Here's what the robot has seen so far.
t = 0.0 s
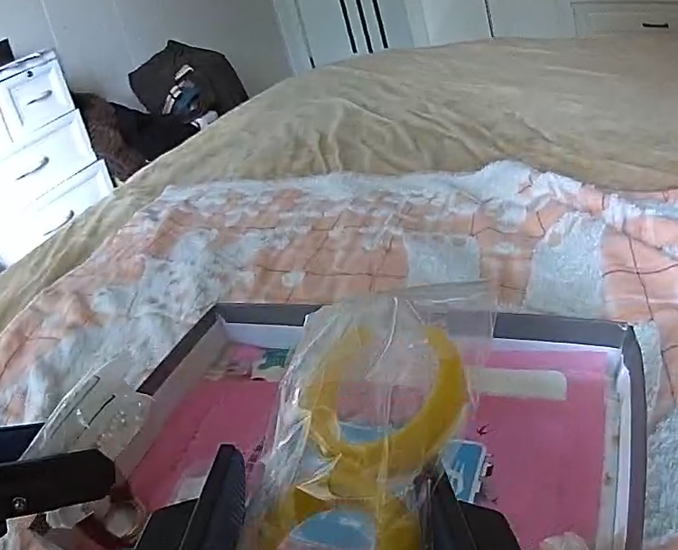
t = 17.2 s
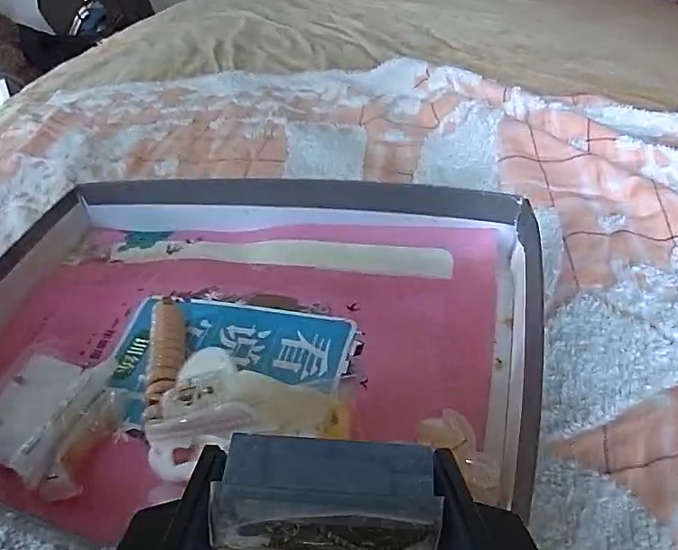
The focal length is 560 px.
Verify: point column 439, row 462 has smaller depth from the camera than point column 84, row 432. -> Yes.
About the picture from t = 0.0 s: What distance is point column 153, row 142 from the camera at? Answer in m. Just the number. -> 1.808
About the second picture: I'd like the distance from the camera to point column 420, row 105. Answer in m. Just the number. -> 0.476
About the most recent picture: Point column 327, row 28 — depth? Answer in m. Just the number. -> 0.824
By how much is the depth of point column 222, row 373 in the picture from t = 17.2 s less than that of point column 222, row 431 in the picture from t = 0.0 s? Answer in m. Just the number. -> 0.162
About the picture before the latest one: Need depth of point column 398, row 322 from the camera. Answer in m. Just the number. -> 0.122
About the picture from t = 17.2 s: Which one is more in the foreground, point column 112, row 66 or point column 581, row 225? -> point column 581, row 225
